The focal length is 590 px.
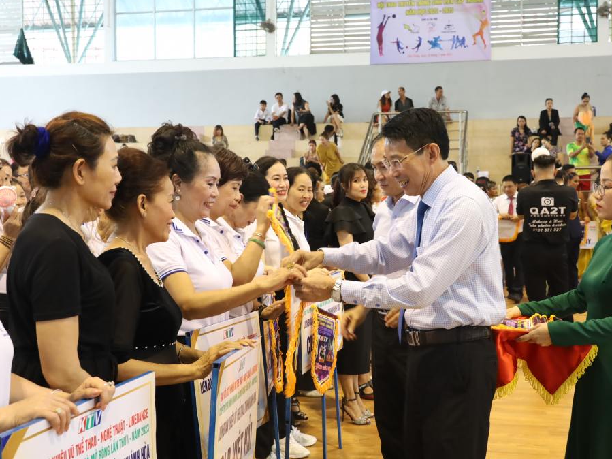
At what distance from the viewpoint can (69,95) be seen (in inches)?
637

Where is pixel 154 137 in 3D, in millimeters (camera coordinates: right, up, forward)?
(-608, 367, 2385)

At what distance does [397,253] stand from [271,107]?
42.6 feet

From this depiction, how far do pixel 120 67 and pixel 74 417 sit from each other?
1616cm

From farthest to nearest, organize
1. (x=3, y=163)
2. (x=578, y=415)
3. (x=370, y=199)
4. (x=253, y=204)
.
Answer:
(x=370, y=199)
(x=3, y=163)
(x=253, y=204)
(x=578, y=415)

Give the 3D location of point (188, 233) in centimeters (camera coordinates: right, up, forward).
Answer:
(-42, -2, 216)

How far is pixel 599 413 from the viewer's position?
2.16 m

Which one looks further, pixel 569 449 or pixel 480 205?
pixel 569 449

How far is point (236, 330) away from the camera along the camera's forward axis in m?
2.16

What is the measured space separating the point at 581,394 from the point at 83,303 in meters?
1.83

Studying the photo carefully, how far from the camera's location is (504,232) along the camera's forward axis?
774 centimetres

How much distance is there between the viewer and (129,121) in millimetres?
16013

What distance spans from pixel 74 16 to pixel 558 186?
585 inches

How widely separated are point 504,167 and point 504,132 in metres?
1.12

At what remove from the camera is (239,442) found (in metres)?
1.90

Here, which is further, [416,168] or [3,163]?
[3,163]

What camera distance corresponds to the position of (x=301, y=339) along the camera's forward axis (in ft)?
8.81

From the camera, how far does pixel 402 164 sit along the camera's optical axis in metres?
2.02

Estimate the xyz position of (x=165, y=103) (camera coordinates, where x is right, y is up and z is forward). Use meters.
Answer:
(-3.72, 3.36, 15.81)

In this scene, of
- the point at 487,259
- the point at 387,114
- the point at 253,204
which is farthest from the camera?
the point at 387,114

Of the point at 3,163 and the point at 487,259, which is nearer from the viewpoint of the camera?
the point at 487,259

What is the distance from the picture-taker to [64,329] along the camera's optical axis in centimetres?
136

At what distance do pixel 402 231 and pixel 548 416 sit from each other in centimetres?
227
